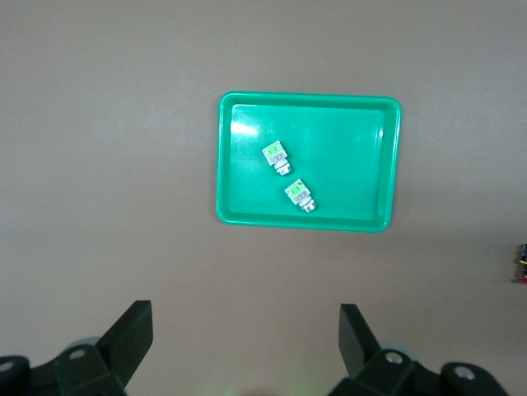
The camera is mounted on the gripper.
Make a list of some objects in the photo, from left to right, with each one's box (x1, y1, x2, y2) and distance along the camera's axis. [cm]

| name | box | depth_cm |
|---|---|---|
| green plastic tray | [217, 92, 401, 232] | 61.8 |
| white green connector | [262, 140, 291, 176] | 59.8 |
| white green connector | [285, 179, 316, 213] | 61.0 |

